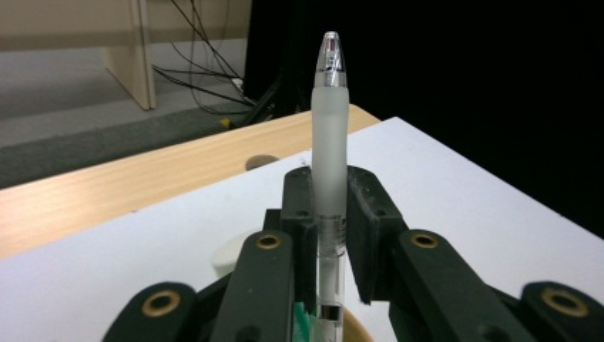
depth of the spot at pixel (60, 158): 122 centimetres
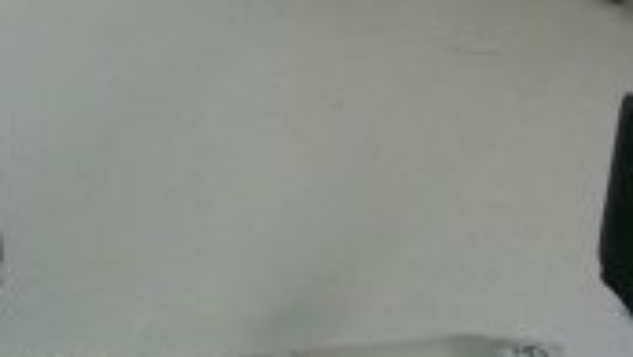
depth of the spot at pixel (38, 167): 18 centimetres
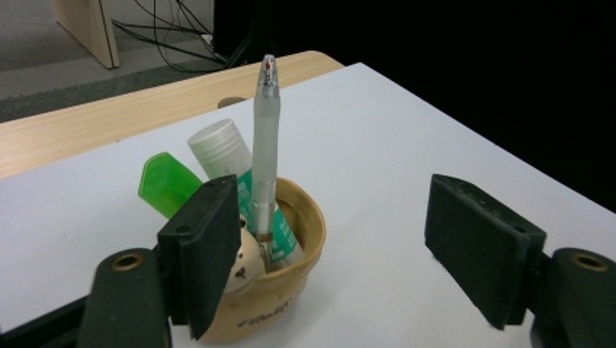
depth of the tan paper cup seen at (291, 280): 16 centimetres
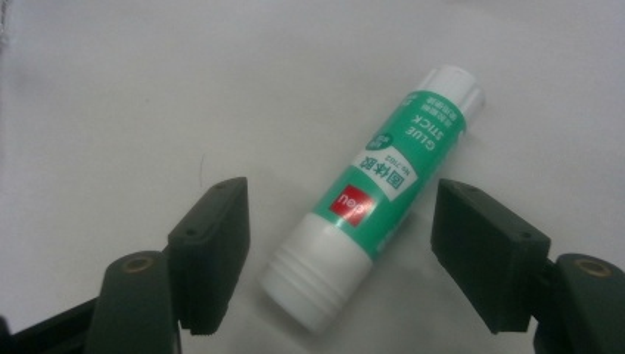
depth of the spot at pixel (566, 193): 12 centimetres
